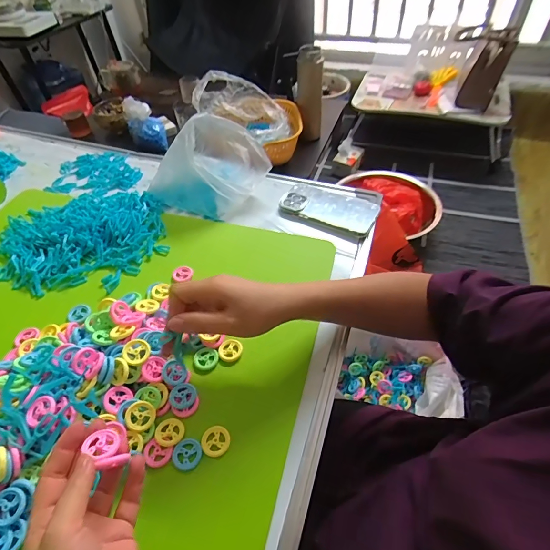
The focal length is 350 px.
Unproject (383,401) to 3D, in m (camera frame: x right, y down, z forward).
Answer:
(0.217, 0.252, 0.703)

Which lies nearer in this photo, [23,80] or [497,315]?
[497,315]

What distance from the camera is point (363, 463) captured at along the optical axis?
1.425 feet

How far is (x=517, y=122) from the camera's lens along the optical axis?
1430 millimetres

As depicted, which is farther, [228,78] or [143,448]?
[228,78]

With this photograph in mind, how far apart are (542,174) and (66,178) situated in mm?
1576

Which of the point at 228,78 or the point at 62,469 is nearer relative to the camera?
the point at 62,469

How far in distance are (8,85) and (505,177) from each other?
193.7cm

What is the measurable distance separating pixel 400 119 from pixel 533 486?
1.422 metres

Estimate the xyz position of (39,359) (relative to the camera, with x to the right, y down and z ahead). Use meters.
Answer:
(-0.270, 0.097, 0.404)

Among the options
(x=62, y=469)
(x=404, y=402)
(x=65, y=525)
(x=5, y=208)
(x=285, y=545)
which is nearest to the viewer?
(x=65, y=525)

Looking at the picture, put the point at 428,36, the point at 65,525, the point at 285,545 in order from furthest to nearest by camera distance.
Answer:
the point at 428,36 → the point at 285,545 → the point at 65,525

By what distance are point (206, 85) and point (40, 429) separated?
2.575ft

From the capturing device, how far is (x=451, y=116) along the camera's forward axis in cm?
131.0

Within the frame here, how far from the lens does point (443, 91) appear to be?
1368 millimetres

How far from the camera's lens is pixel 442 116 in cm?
130.3

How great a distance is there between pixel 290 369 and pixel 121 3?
190.6cm

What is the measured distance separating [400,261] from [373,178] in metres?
0.389

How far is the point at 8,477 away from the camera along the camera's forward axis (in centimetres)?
32.3

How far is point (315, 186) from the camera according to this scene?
0.637 m

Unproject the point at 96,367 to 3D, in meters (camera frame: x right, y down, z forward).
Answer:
(-0.194, 0.101, 0.382)

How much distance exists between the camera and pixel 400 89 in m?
1.375

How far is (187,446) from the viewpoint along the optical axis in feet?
1.199
